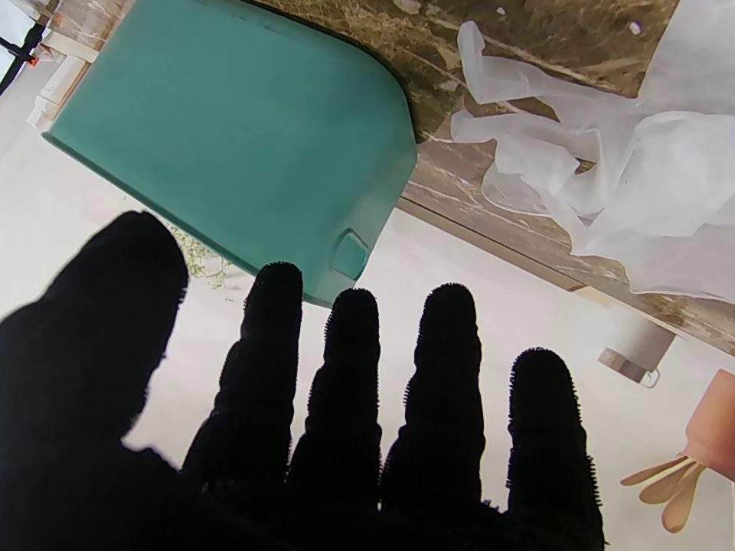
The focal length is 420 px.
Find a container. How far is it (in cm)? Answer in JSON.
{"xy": [239, 138], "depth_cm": 24.7}
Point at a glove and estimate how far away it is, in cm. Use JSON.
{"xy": [654, 168], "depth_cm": 17.2}
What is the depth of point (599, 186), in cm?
20.0
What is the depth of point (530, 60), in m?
0.183
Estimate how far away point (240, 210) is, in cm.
23.6
